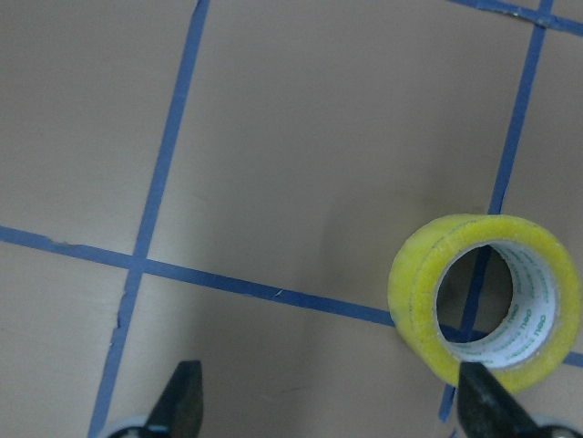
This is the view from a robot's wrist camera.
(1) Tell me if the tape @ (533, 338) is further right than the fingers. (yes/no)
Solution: yes
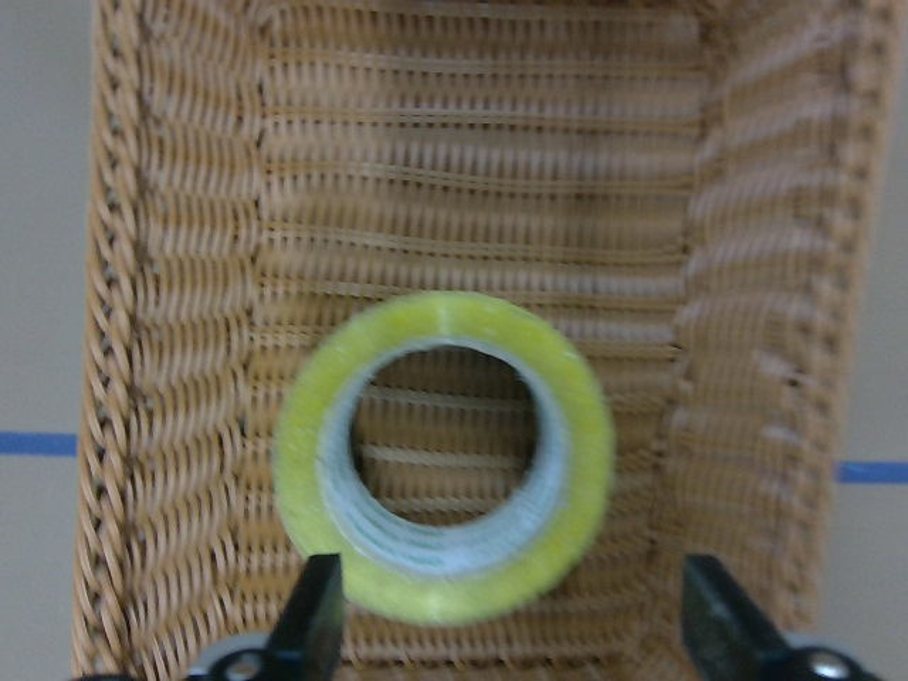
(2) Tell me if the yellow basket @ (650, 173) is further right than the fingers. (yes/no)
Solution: yes
